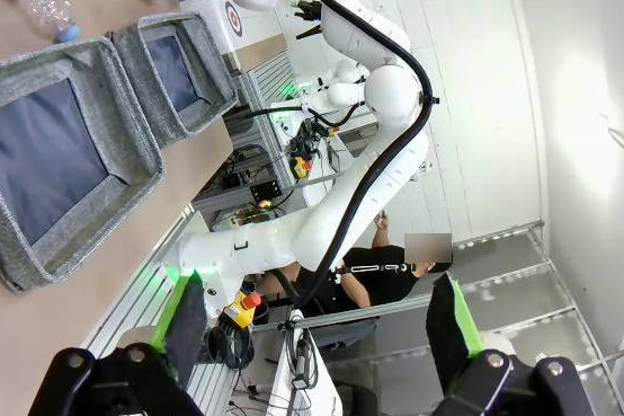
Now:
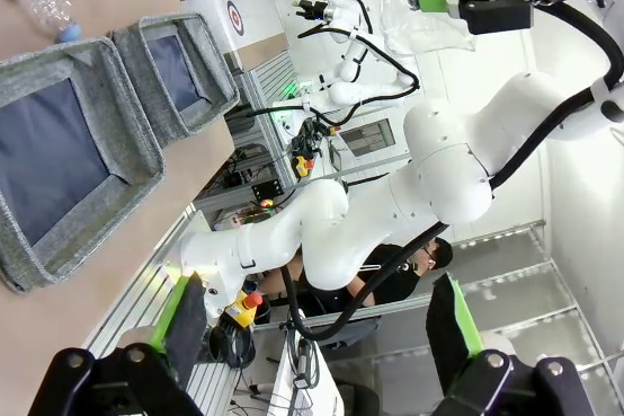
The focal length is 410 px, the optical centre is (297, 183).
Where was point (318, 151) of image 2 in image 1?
[316, 152]
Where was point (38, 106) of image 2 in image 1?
[37, 106]
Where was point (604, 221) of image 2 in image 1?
[602, 221]
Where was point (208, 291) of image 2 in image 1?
[207, 291]
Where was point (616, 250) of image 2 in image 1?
[615, 251]
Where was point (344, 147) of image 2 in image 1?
[342, 148]
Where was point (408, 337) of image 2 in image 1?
[407, 338]
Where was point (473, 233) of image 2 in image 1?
[471, 234]
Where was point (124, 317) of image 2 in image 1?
[123, 317]
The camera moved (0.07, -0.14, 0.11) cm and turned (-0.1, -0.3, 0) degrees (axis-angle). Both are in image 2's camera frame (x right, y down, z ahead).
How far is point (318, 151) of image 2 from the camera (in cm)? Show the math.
Same point in image 1: (316, 152)
Lens distortion: small
Without the rotation = (316, 152) rotated by (0.1, 0.3, 0) degrees = (318, 151)
Parallax in x = 318 − 318 = 0 px, too small to triangulate
Estimated depth ≈ 250.9 cm
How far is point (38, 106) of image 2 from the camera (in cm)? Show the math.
Same point in image 1: (37, 106)
Lens distortion: too large to triangulate
Estimated depth ≈ 43.9 cm
